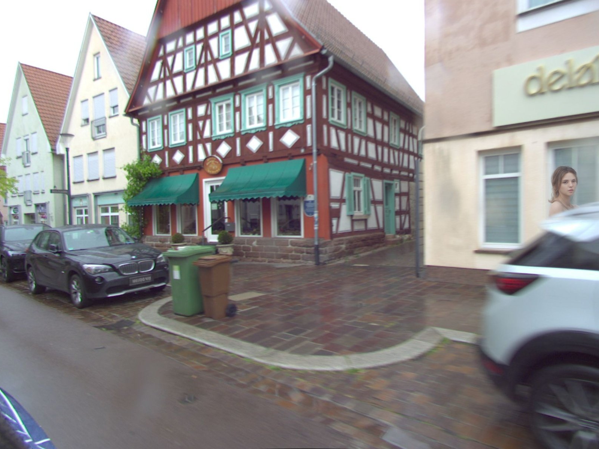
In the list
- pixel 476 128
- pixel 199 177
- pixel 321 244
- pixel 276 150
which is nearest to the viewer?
pixel 476 128

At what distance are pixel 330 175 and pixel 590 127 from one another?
21.3ft

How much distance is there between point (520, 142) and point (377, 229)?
7.56m

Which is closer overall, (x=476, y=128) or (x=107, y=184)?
(x=476, y=128)

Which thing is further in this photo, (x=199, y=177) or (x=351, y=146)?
(x=199, y=177)

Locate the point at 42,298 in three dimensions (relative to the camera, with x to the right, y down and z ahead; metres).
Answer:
(-5.42, 1.52, 8.03)

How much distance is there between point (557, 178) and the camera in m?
6.33

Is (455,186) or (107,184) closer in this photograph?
(455,186)

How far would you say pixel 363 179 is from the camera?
13048 mm

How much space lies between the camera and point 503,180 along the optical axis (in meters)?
6.91

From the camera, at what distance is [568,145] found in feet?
20.4

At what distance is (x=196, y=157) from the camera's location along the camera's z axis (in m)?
13.9

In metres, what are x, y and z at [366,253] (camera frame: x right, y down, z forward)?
(2.23, 0.95, 12.32)

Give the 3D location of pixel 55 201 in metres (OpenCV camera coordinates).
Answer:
(-16.23, -1.46, 25.27)

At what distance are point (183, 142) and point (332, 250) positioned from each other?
736cm

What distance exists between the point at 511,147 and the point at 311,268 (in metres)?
5.98

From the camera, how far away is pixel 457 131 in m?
7.14

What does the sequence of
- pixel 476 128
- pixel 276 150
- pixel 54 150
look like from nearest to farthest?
pixel 476 128 → pixel 276 150 → pixel 54 150

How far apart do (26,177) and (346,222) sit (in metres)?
26.9

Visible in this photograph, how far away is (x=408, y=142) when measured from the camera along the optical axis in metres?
16.8

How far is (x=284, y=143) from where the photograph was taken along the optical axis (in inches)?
451

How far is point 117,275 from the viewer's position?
697 cm

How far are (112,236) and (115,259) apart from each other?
253cm
